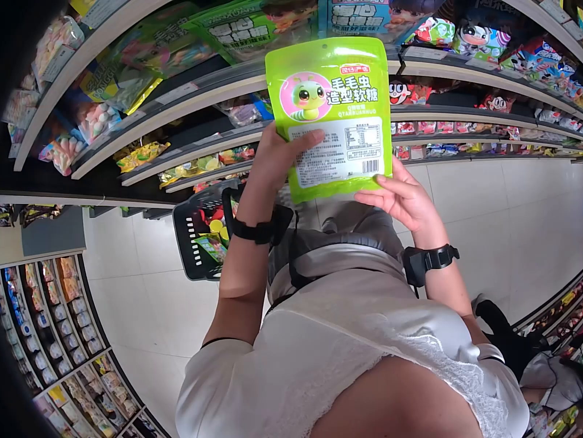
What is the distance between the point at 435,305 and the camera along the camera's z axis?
0.213 meters

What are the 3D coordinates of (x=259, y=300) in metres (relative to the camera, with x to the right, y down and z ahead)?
(-0.057, 0.136, 0.359)

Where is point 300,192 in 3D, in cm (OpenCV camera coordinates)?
(1.5, -4.4, 36.8)

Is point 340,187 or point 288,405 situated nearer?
point 288,405

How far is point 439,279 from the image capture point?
31.1 cm

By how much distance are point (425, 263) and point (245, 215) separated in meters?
0.300

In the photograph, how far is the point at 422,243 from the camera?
1.081 feet

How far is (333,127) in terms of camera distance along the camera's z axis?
0.985ft

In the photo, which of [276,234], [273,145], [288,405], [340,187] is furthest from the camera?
[276,234]

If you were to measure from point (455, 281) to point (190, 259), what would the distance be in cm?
107.8

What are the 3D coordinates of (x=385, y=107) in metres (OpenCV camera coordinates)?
(0.132, -0.166, 0.279)

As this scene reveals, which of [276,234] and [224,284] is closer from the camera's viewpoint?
[224,284]

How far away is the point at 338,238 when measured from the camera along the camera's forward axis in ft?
1.436

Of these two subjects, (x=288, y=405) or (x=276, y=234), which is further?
(x=276, y=234)

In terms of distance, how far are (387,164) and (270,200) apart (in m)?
0.196

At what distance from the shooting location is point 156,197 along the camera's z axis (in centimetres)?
102.2

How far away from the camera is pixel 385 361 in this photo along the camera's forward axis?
6.32 inches

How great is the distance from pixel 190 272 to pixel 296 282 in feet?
2.688

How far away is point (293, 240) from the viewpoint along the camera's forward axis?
1.694ft

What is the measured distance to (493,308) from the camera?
98.9 cm

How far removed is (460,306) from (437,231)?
0.146 metres

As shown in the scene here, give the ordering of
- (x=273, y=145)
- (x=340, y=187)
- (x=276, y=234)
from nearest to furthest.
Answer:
(x=273, y=145)
(x=340, y=187)
(x=276, y=234)

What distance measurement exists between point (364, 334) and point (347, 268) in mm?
180
